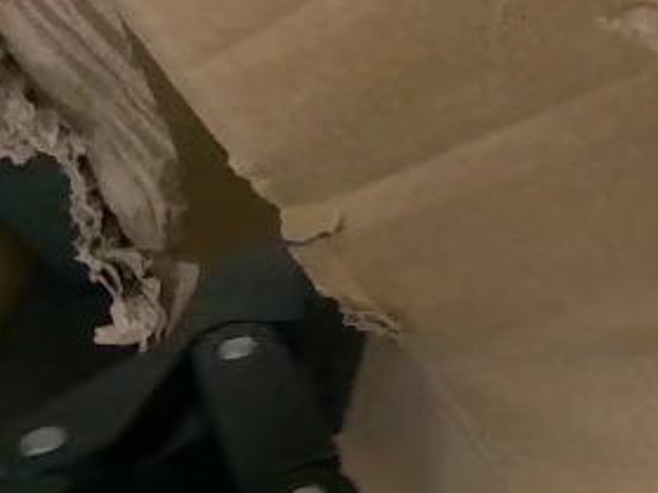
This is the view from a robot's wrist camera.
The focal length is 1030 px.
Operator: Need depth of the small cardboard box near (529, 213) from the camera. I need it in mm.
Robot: 120 mm
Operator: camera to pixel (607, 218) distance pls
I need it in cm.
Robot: 11.7 cm
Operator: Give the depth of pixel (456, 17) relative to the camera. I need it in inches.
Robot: 4.2 in
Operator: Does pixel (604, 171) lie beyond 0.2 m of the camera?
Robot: no
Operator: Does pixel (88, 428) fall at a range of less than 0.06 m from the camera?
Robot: no
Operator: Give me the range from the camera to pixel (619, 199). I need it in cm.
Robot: 11.5 cm
